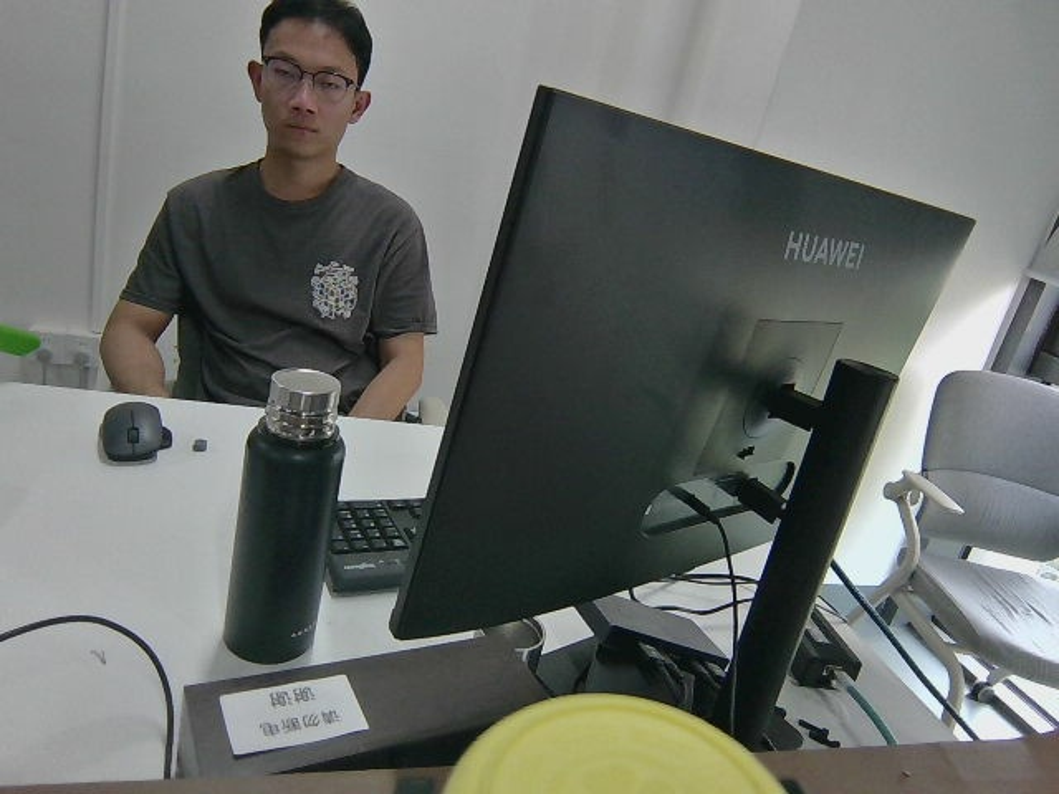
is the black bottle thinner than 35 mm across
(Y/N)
N
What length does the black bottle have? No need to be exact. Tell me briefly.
I'd say 231 mm.
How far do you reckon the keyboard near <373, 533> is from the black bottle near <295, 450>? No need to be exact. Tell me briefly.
Around 244 mm, point to point.
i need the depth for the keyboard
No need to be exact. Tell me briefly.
Looks like 762 mm.
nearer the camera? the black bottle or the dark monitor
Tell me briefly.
Should be the dark monitor.
